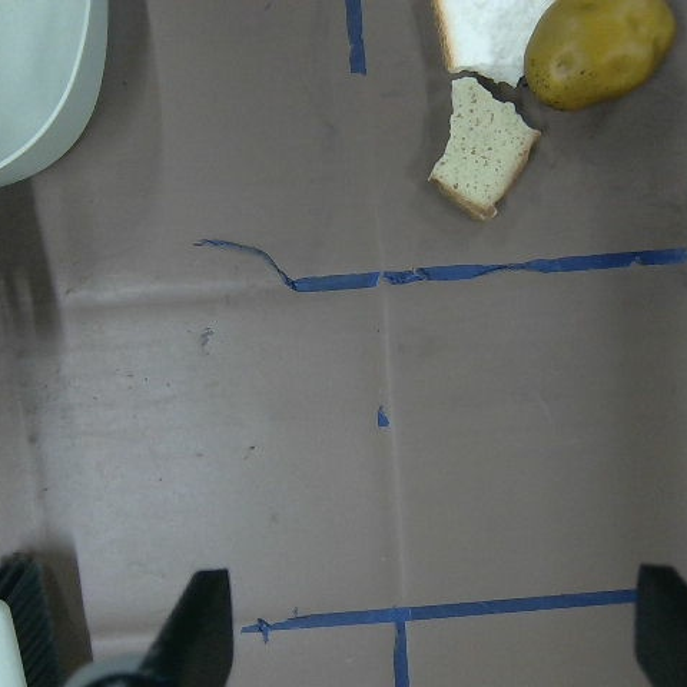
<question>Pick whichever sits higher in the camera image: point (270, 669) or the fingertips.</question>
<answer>the fingertips</answer>
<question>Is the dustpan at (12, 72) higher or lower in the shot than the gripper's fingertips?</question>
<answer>higher</answer>
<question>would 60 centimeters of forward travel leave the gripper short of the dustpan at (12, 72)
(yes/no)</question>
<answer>no</answer>
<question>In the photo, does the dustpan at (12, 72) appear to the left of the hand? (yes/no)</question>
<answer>yes</answer>
